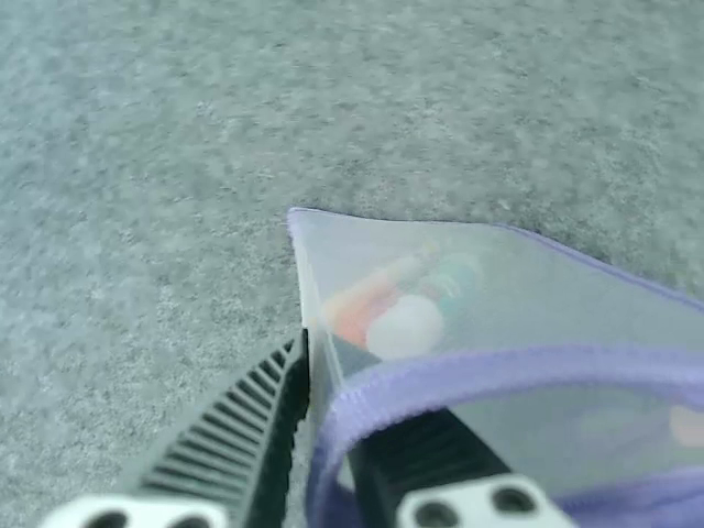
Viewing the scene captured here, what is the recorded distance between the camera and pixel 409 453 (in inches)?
3.56

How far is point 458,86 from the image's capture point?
316mm

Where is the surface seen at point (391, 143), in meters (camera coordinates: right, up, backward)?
(0.025, 0.074, -0.305)

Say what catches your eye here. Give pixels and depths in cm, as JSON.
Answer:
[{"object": "pouch", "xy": [518, 298], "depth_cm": 26.0}, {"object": "orange marker", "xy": [370, 303], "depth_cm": 25.7}, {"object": "green marker", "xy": [454, 272], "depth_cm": 26.2}]

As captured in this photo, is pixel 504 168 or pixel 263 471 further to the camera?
pixel 504 168

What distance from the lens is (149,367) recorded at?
0.890 ft

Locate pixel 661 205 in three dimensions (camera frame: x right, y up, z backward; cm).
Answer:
(18.8, 3.5, -30.1)

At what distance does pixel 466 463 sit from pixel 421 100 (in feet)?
0.87

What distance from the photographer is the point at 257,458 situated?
0.09 metres

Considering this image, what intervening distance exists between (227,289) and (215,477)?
0.21 metres

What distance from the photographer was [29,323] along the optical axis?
27.5 cm

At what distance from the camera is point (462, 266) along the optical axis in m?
0.26

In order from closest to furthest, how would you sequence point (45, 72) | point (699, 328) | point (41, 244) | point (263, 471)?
1. point (263, 471)
2. point (699, 328)
3. point (41, 244)
4. point (45, 72)

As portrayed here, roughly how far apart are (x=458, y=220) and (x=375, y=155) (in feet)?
0.21

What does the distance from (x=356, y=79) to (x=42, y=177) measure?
199 mm

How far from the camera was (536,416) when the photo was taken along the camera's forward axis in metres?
0.24

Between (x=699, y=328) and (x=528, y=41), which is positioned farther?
(x=528, y=41)

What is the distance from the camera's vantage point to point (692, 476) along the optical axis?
0.23 m
